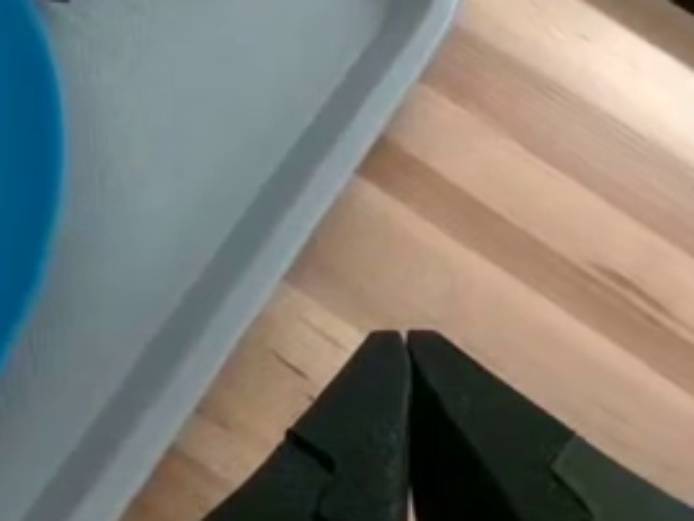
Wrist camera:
- how far is it pixel column 112, row 434 to pixel column 525, row 174
A) 9.9 inches
B) 25.9 inches
C) 16.0 inches
D) 6.1 inches
- D
- Could you estimate how far pixel column 548, row 70 is from the camera?
A) 6.7 inches
B) 11.8 inches
- B
- Is pixel column 677, row 313 or is pixel column 112, row 434 the farther one from the camera?
A) pixel column 112, row 434
B) pixel column 677, row 313
- B
- Please report how much more distance separates the camera from pixel column 566, row 24 than from pixel column 132, row 158.
A) 1.2 inches
B) 2.1 inches
- B
- From where this photo was taken, how far away is pixel column 297, row 50?
A) 11.1 inches
B) 3.9 inches
C) 6.6 inches
D) 2.3 inches
- A
- Where along the depth axis is pixel column 525, row 174, counting from the camera?
A) 11.1 inches
B) 21.8 inches
- A
- So how far is pixel column 132, row 158 from pixel column 677, row 313?
A) 11.7 inches
B) 7.1 inches
- B
